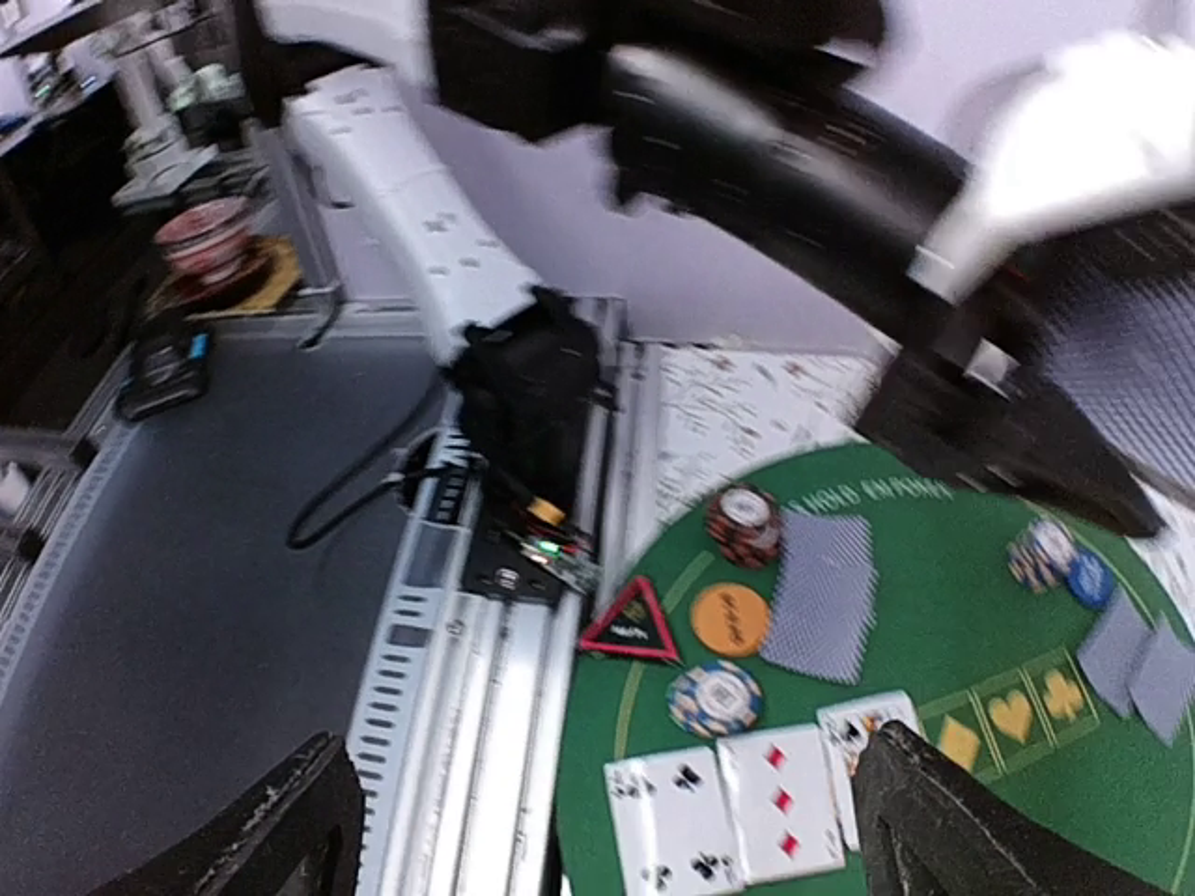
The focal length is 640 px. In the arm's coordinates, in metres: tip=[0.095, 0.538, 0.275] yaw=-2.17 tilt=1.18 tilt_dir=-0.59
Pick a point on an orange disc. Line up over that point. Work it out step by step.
Orange disc: at (732, 615)
Spot straight below the gripper: (627, 871)
Gap right in the image ≈ 0.070 m
Gap up in the image ≈ 0.152 m
Image right, in the arm's axes = (cos(yaw), sin(yaw)) = (cos(-2.17), sin(-2.17)) = (-0.564, -0.826)
Image up, in the arm's axes = (-sin(yaw), cos(yaw)) = (0.826, -0.564)
Move = gap right × image right + gap up × image up = 0.070 × (-0.564, -0.826) + 0.152 × (0.826, -0.564) = (0.086, -0.144) m
New position = tip + move = (0.095, 0.538) + (0.086, -0.144) = (0.181, 0.394) m
Length of the move = √(0.086² + (-0.144)²) = 0.168 m
Already lined up (within 0.02 m)? 0.168 ≥ 0.02, so no
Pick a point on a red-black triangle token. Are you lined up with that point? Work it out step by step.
Red-black triangle token: at (632, 630)
Spot straight below the gripper: (627, 871)
Gap right in the image ≈ 0.007 m
Gap up in the image ≈ 0.144 m
Image right, in the arm's axes = (cos(yaw), sin(yaw)) = (cos(-2.17), sin(-2.17)) = (-0.564, -0.826)
Image up, in the arm's axes = (-sin(yaw), cos(yaw)) = (0.826, -0.564)
Move = gap right × image right + gap up × image up = 0.007 × (-0.564, -0.826) + 0.144 × (0.826, -0.564) = (0.115, -0.087) m
New position = tip + move = (0.095, 0.538) + (0.115, -0.087) = (0.210, 0.451) m
Length of the move = √(0.115² + (-0.087)²) = 0.144 m
Lined up (within 0.02 m)? 0.144 ≥ 0.02, so no
